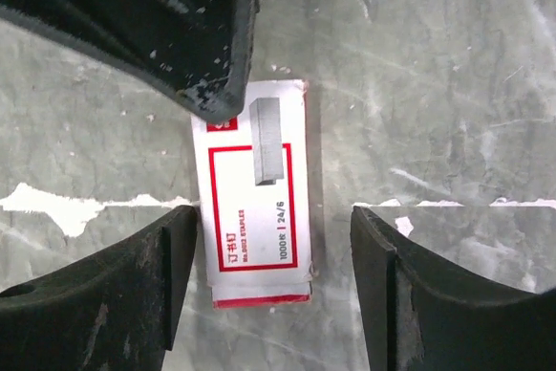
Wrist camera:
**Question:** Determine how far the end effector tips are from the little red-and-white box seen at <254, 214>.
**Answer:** 0.9 centimetres

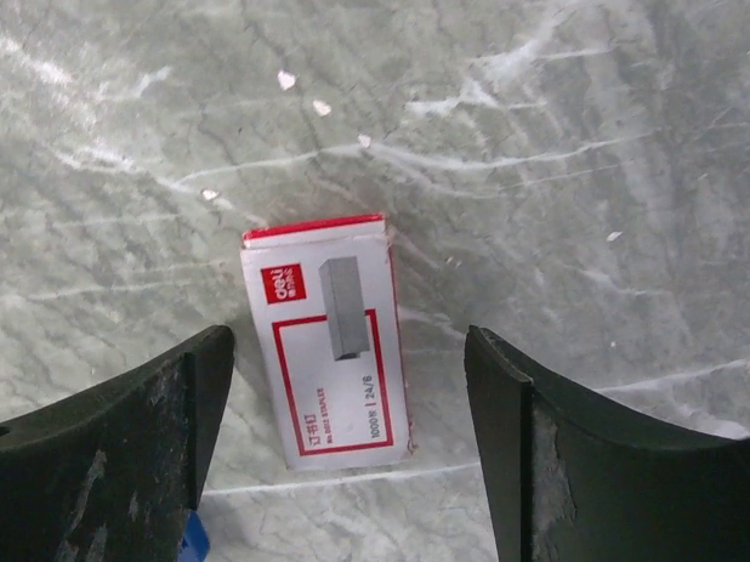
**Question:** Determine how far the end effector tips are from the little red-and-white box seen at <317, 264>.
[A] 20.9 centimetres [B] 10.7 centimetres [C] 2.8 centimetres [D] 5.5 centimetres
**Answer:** [C]

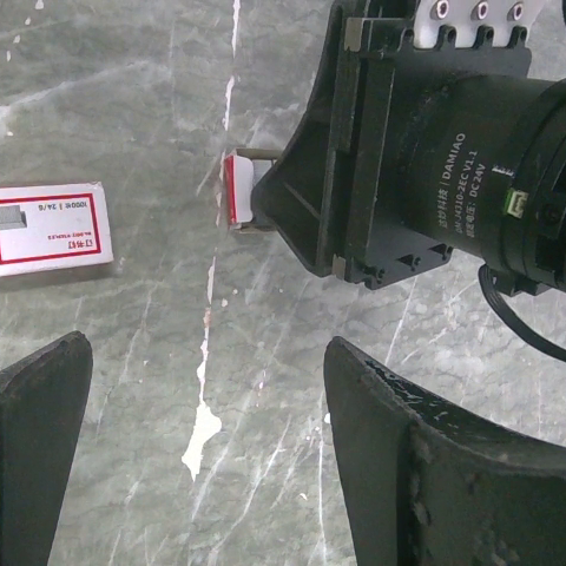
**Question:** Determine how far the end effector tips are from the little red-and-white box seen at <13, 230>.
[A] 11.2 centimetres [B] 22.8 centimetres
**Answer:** [A]

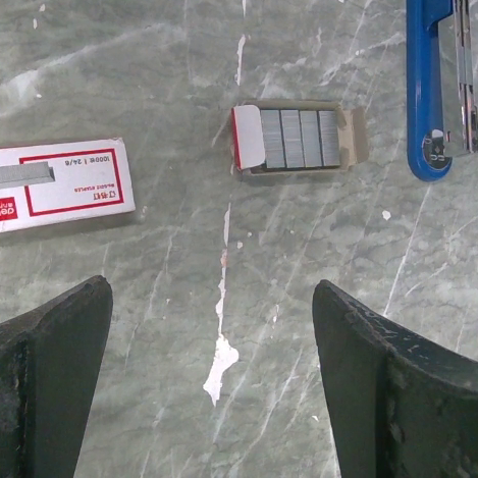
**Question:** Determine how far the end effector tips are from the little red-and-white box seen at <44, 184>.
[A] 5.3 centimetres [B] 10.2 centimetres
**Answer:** [B]

